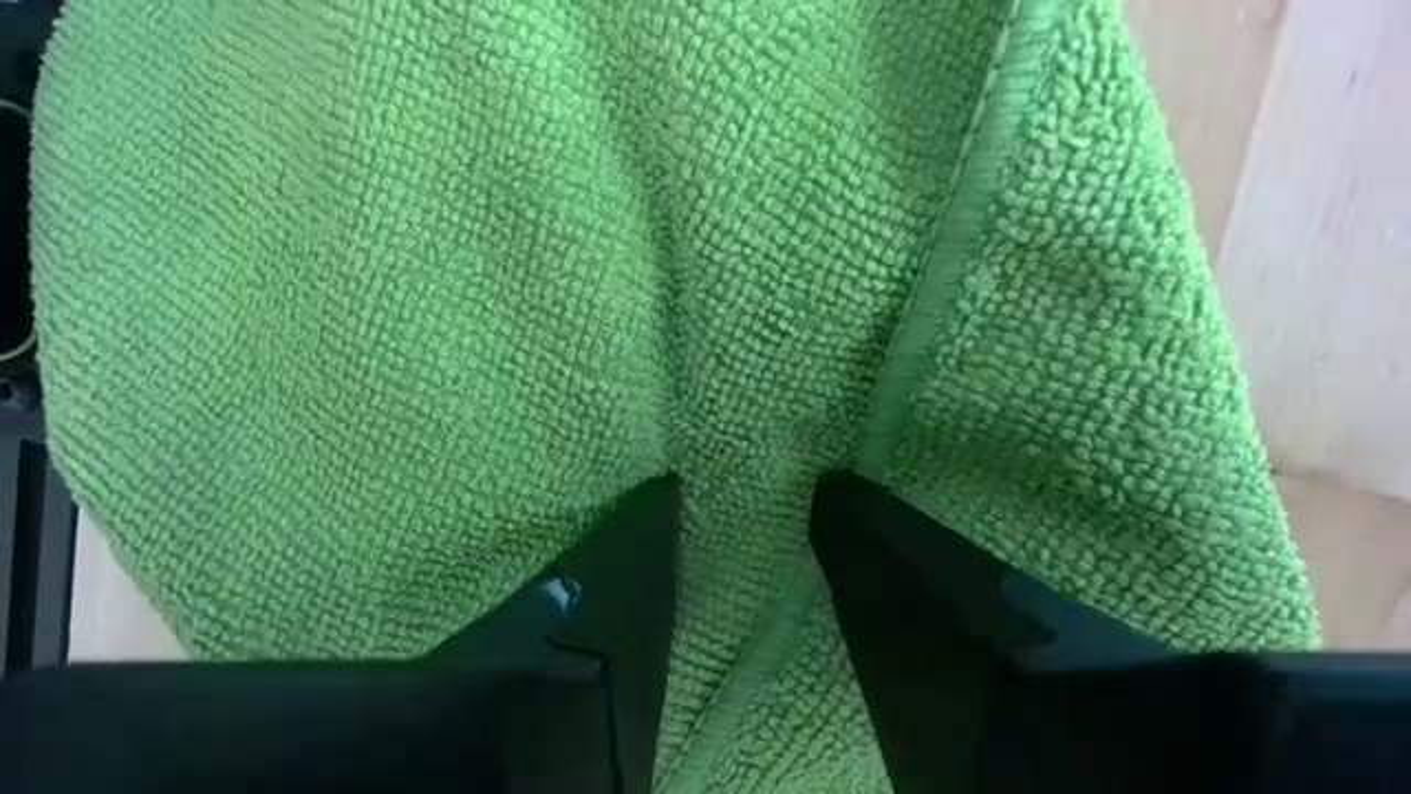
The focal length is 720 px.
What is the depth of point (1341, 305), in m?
0.099
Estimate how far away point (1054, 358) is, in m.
0.087
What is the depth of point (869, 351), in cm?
9.5
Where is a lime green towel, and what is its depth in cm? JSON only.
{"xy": [442, 265], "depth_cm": 10.2}
